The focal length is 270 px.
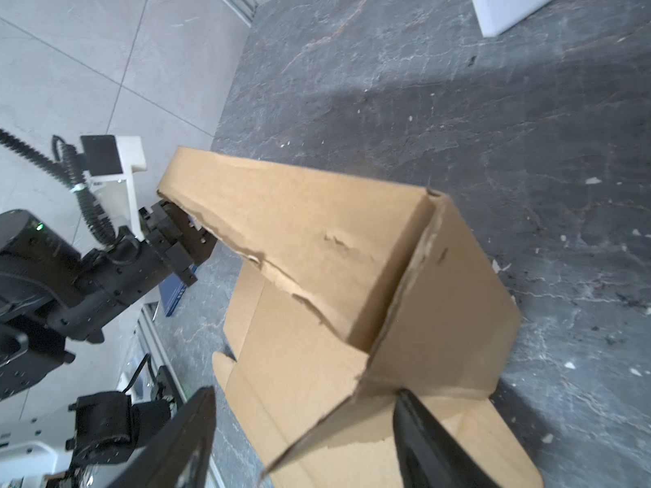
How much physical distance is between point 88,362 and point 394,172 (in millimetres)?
816

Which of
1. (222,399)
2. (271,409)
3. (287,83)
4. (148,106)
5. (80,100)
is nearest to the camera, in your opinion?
(271,409)

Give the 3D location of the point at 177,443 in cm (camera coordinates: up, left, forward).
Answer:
(-4.7, 3.7, 6.5)

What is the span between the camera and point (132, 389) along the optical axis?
0.57m

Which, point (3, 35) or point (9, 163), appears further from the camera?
point (9, 163)

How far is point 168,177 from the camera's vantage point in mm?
239

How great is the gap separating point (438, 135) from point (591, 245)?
0.14 metres

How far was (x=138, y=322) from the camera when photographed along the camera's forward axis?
67.4 cm

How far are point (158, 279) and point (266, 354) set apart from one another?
15.2 centimetres

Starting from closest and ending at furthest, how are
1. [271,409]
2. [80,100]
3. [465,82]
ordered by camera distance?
[465,82]
[271,409]
[80,100]

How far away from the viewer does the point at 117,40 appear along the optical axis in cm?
50.4

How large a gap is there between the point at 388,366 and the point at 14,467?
20.04 inches

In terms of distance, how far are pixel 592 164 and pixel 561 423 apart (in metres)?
0.16

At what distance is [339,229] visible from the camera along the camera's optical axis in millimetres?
90

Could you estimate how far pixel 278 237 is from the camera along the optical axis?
107 millimetres

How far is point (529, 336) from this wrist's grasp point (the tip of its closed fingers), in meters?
0.18

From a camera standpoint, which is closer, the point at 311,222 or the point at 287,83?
the point at 311,222

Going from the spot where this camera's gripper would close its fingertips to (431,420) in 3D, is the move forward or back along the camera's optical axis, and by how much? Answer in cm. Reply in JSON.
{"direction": "back", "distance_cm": 1.8}

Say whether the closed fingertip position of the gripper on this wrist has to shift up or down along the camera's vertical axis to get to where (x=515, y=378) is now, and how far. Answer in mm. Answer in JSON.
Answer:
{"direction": "down", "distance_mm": 36}

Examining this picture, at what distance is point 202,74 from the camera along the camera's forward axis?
619 millimetres

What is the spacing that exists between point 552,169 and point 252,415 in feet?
1.24

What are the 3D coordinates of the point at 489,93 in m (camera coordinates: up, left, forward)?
(0.121, -0.139, 0.247)

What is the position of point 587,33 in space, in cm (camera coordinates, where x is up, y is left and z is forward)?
(14.1, -18.7, 21.4)

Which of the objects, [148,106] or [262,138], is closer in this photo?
[262,138]

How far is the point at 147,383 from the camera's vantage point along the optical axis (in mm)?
541

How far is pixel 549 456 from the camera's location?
0.598 feet

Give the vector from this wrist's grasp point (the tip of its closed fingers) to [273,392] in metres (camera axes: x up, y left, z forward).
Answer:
(-0.113, 0.053, 0.224)
